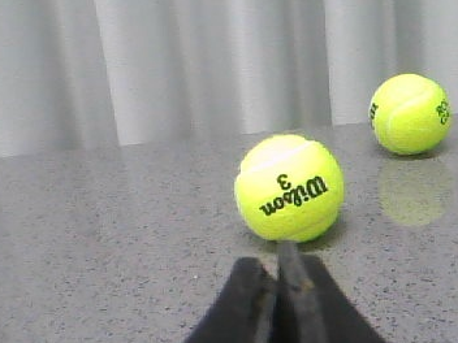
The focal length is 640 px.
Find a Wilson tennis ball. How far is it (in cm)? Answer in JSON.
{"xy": [289, 189], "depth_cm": 36.9}
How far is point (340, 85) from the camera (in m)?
0.659
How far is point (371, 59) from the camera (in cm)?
65.7
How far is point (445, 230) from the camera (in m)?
0.397
